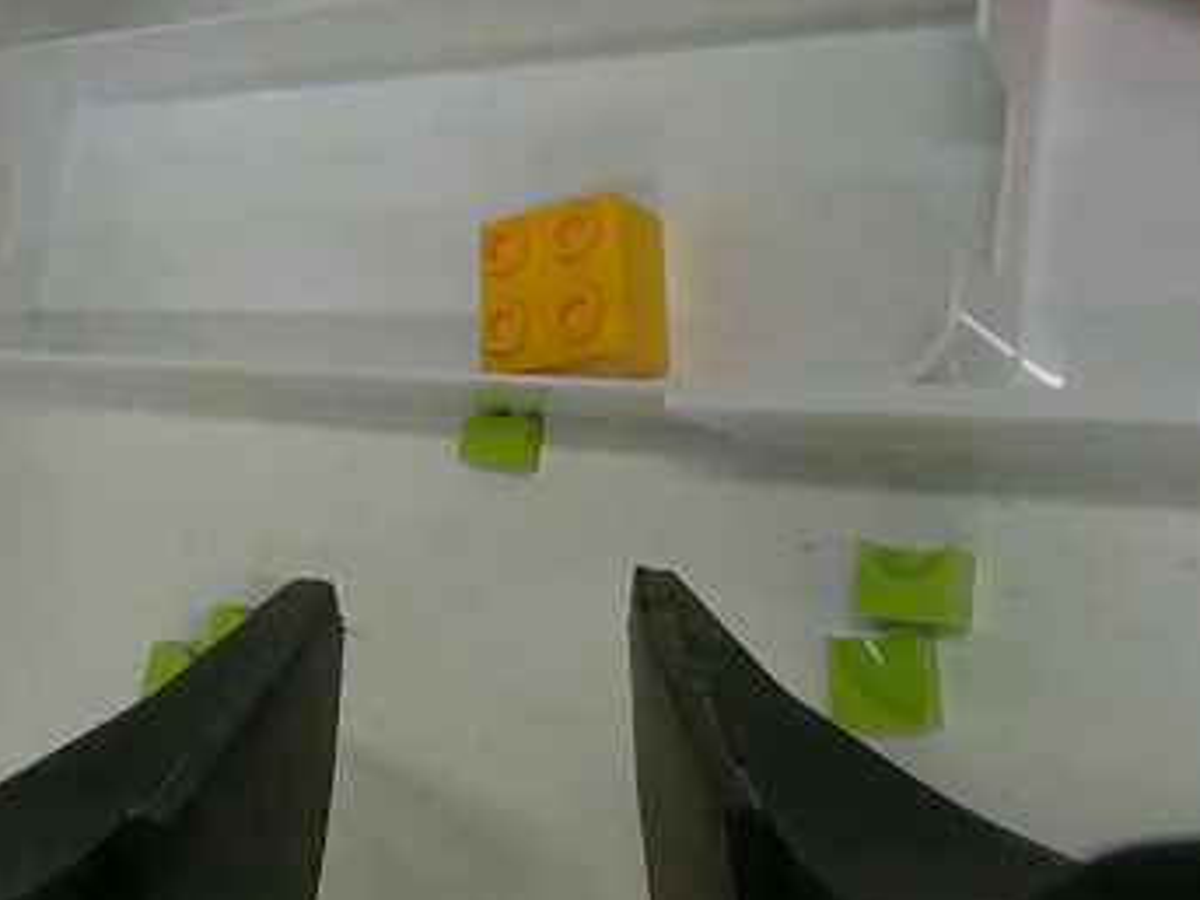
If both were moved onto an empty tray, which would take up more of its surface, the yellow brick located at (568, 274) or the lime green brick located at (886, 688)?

the yellow brick

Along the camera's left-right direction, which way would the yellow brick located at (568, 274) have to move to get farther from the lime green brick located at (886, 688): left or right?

left

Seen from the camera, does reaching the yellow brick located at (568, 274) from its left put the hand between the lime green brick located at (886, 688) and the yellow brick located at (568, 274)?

no

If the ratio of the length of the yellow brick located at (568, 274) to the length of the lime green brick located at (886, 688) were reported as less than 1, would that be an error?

yes

